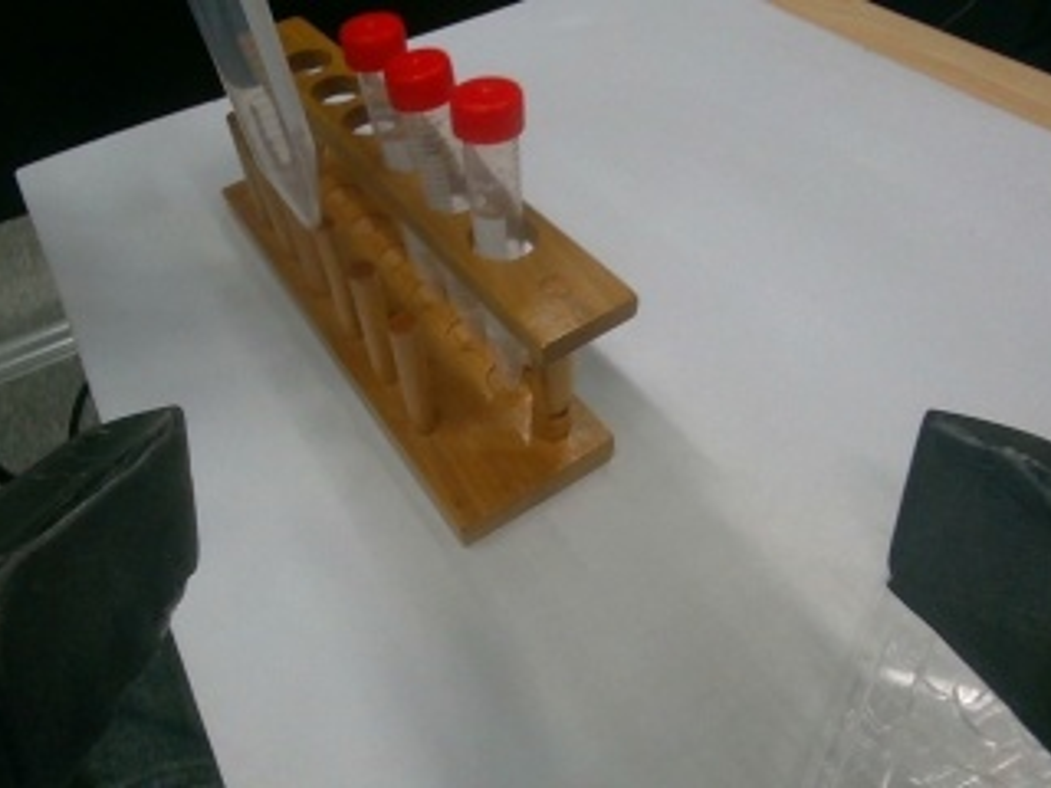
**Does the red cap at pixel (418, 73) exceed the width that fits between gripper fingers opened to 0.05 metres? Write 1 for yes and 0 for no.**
0

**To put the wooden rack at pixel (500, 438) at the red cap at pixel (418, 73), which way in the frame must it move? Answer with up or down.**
Up.

